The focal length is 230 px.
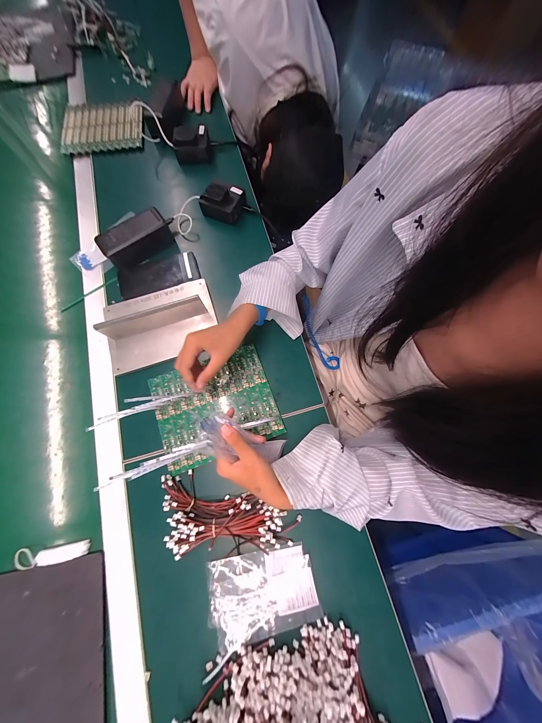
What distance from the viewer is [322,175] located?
535 mm

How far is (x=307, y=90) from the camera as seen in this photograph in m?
0.480

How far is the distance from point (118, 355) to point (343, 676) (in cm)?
54.1

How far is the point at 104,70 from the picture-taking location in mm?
586

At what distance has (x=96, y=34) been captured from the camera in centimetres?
57.3

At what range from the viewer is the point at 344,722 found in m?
0.251

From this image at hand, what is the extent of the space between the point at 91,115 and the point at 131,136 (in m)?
0.122

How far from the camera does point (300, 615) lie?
317 millimetres

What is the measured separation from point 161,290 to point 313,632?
0.586 meters

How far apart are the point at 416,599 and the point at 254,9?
1.156 meters

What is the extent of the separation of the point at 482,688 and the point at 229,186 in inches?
51.79

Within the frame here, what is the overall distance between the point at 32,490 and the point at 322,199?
207.0cm

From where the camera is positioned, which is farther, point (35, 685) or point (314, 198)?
point (314, 198)

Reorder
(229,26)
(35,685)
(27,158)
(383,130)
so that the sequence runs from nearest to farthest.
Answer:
(35,685) < (229,26) < (383,130) < (27,158)

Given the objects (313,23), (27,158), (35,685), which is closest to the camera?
(35,685)

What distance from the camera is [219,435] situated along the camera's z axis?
0.290m

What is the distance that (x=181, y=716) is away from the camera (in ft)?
0.938

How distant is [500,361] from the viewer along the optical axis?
18.6cm

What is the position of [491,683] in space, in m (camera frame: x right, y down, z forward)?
(0.566, 0.825, 0.584)

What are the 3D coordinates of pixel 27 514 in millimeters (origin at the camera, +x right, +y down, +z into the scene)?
(-1370, 861, 1283)

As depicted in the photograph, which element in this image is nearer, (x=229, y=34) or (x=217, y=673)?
(x=217, y=673)

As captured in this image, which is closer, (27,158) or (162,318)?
(162,318)

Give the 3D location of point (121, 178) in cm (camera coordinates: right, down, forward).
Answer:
(-35.1, -43.0, 53.5)
